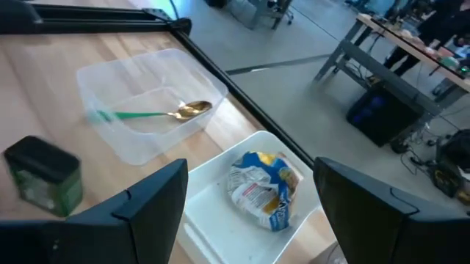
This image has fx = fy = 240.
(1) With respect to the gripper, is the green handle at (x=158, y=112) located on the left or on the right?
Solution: left
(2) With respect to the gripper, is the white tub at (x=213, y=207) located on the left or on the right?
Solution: left
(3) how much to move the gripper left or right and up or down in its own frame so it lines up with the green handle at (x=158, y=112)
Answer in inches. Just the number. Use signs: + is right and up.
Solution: (-5.8, -2.5)
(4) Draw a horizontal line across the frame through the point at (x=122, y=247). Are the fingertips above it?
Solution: yes
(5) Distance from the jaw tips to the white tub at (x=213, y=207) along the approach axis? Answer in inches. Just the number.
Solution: 7.4
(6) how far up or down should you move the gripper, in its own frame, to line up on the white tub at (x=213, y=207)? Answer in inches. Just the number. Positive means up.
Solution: -6.7
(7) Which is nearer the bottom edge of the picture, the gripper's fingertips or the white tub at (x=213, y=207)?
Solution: the white tub at (x=213, y=207)
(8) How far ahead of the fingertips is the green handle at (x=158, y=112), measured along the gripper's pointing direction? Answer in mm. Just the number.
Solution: 316
